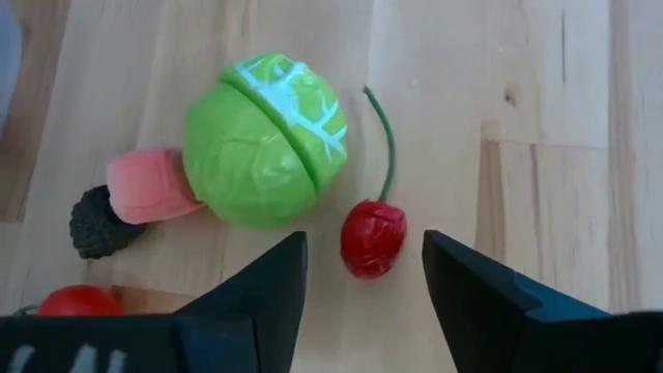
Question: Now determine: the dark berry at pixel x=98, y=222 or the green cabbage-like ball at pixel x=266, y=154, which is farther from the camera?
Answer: The dark berry is the more distant one.

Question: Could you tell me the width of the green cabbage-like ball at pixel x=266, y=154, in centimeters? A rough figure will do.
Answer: Just about 5 cm.

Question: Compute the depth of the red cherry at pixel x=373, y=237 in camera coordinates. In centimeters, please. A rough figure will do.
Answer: Depth: 11 cm.

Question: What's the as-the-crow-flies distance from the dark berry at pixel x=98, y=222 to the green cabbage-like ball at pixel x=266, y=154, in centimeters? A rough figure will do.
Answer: About 7 cm apart.

